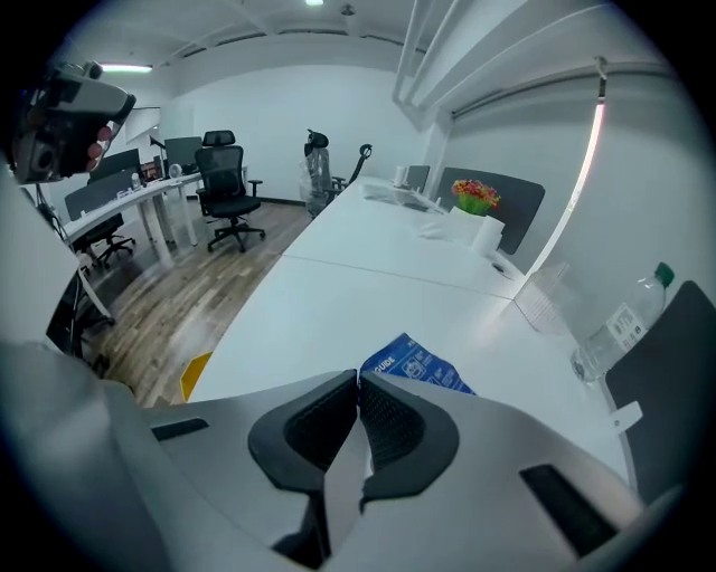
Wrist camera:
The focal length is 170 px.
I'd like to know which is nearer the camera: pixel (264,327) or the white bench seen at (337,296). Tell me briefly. The closer one is pixel (264,327).
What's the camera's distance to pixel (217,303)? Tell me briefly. Approximately 39.9 inches.
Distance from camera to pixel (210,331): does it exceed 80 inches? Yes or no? no
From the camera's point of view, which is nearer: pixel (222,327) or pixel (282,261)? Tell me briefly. That would be pixel (282,261).
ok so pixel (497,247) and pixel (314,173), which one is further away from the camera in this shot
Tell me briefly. Pixel (314,173) is more distant.
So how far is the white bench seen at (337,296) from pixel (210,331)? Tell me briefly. About 44.9 inches apart.
